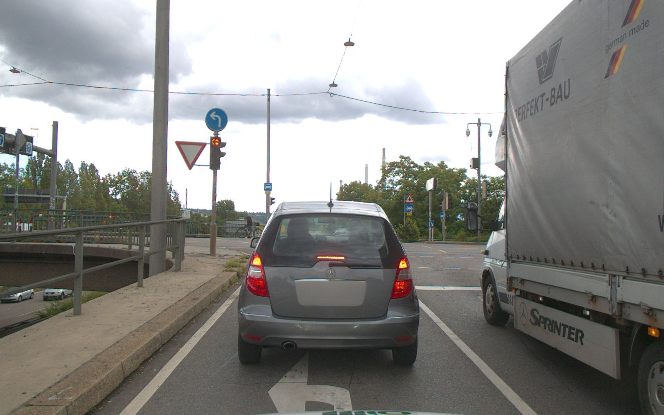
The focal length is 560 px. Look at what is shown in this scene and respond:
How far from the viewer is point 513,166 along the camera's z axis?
6247mm

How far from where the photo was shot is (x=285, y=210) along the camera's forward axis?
529 centimetres

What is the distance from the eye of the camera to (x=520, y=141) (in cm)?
605

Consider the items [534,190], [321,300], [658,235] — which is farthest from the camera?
[534,190]

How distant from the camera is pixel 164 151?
1146 centimetres

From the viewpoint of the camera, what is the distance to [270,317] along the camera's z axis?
5019 mm

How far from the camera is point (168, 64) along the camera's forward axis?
11.7 metres

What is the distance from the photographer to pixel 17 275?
17648 millimetres

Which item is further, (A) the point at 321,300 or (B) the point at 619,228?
(A) the point at 321,300

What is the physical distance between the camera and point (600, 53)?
4.33m

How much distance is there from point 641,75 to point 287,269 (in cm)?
314

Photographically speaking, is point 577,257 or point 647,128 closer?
point 647,128

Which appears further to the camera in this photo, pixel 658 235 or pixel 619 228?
pixel 619 228

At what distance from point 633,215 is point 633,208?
2.0 inches

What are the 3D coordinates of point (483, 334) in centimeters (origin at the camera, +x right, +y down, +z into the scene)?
(185, 157, 706)

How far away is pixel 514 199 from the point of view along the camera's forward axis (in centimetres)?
620

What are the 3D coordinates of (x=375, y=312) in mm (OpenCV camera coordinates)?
(346, 929, 5037)

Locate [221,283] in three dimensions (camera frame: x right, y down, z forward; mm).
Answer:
(-2024, 1321, 9781)

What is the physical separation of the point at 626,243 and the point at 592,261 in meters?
0.56

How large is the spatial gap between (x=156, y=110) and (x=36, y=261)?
9119 millimetres

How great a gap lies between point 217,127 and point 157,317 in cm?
944

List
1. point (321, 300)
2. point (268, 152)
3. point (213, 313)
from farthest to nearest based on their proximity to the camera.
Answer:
point (268, 152), point (213, 313), point (321, 300)

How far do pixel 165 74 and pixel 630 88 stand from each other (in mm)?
9679
